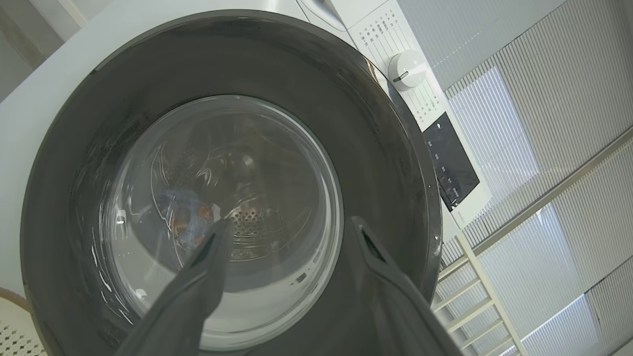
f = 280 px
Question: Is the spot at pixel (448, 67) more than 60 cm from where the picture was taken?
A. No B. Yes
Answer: B. Yes

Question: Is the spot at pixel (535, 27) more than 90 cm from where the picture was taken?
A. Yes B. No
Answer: A. Yes

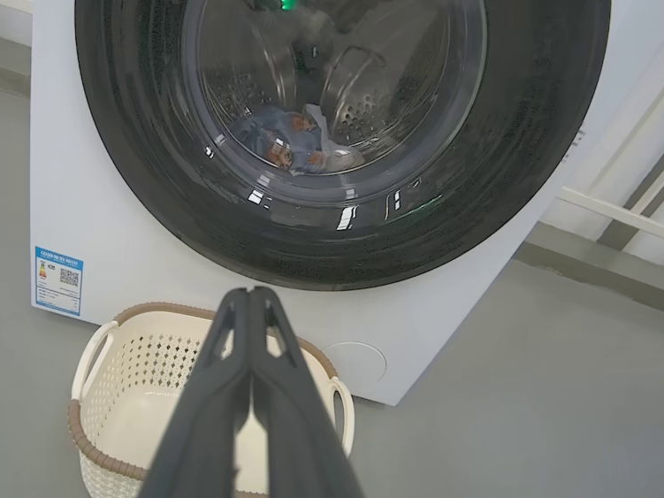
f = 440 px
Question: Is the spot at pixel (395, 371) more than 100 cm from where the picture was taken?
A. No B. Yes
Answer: A. No

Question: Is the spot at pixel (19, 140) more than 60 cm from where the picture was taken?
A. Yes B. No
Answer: A. Yes

